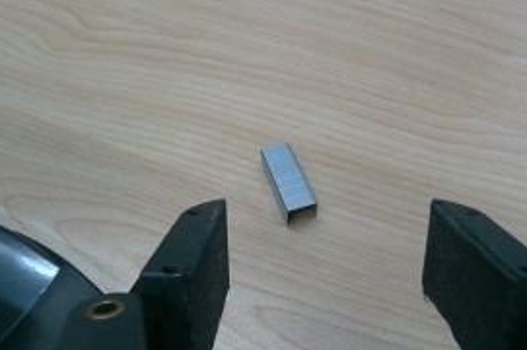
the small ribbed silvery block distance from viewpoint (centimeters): 17
